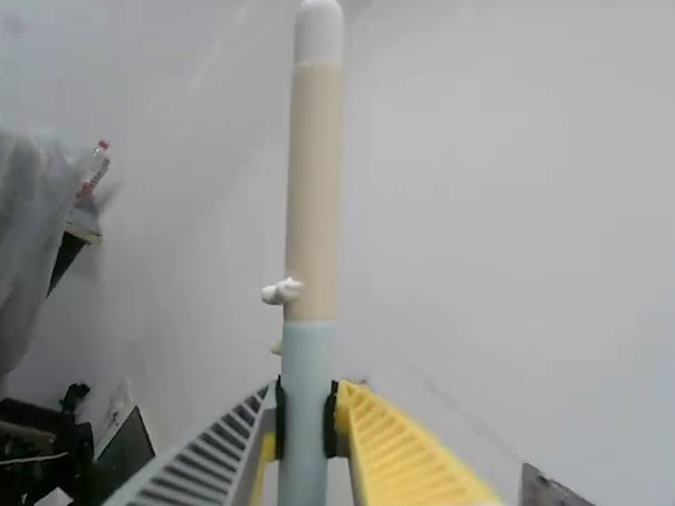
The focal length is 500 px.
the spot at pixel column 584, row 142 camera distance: 664 millimetres.
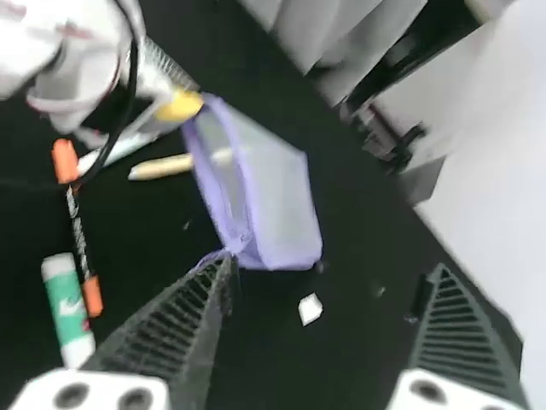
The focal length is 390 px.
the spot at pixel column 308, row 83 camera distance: 516 millimetres.
